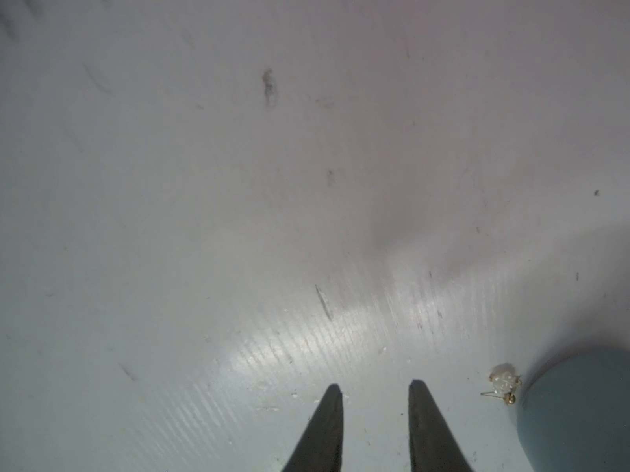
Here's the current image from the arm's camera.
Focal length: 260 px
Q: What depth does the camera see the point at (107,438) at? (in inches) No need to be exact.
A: 6 inches or so.
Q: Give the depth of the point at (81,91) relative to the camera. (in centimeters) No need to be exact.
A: Roughly 10 centimeters from the viewpoint.
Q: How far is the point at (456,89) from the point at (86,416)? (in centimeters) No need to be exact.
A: roughly 21 centimeters
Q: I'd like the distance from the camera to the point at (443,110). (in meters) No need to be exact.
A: Roughly 0.09 meters from the viewpoint.
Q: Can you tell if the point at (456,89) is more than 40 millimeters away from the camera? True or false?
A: True
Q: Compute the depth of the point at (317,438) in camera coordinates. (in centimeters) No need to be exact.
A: Approximately 7 centimeters.
